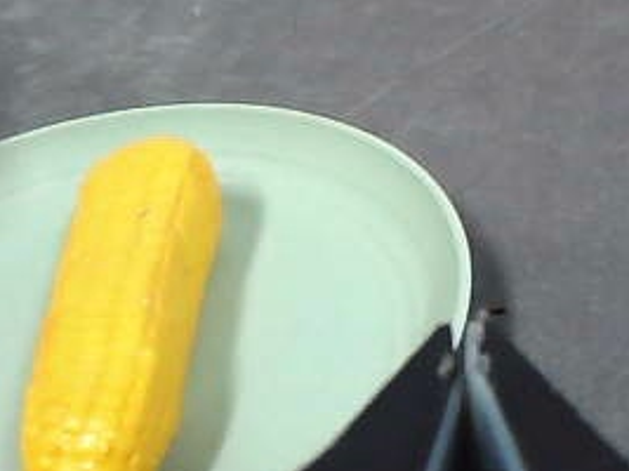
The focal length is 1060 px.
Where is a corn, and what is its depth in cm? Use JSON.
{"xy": [104, 394], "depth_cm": 24.4}
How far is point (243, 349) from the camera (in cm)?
29.8
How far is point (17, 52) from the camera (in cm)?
46.5
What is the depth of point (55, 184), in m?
0.36
